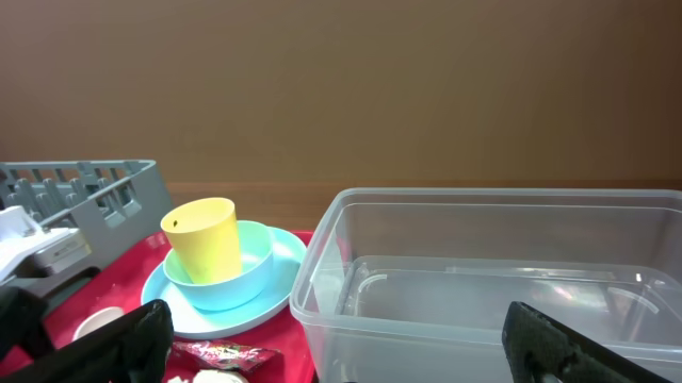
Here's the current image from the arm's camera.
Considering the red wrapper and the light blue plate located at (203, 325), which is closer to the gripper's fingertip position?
the red wrapper
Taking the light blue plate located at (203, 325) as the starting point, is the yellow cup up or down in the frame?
up
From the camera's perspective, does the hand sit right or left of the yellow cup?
right
